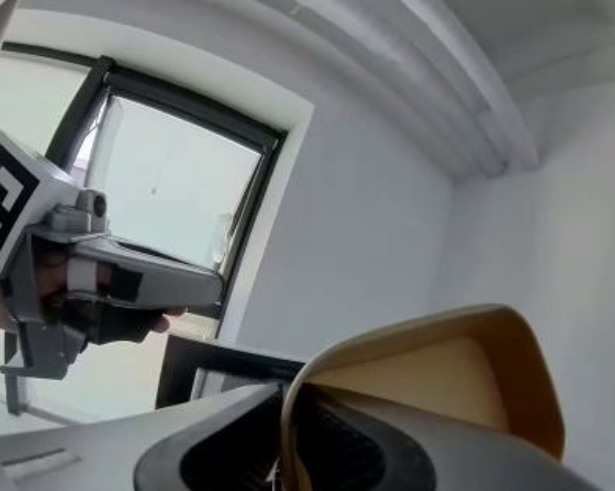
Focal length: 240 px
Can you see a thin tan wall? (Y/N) Y
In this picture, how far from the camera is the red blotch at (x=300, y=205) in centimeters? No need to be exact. I don't see a red blotch.
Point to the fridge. I don't see the fridge anywhere in the frame.
